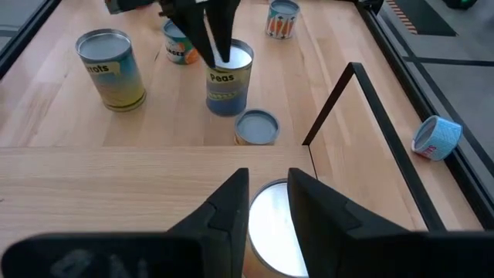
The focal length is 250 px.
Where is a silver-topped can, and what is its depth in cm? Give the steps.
Location: (285, 12)
Opposite edges: (268, 16), (295, 21)
Size in the image = sqrt((295 - 268)**2 + (21 - 16)**2) = 27 px
True size ~ 5.6 cm
Depth = focal length * true size / size in the image = 250 * 5.6 / 27 = 51.9 cm
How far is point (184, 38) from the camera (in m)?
0.422
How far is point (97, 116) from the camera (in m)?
0.377
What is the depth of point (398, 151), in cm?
17.1
